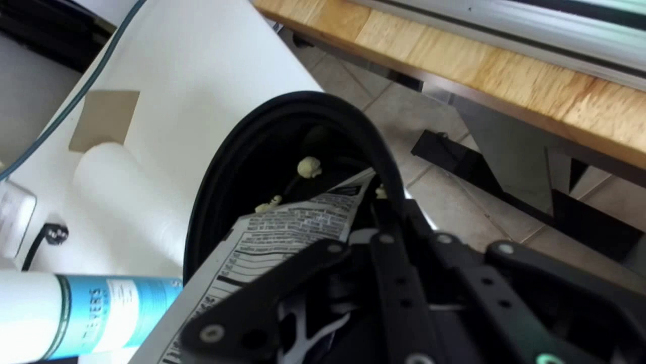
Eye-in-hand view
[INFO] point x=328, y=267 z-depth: 4.4 inches
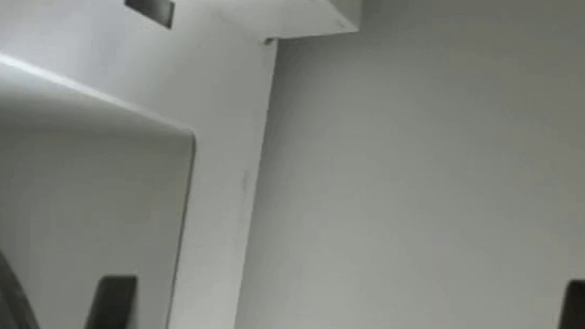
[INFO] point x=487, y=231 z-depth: 11.0 inches
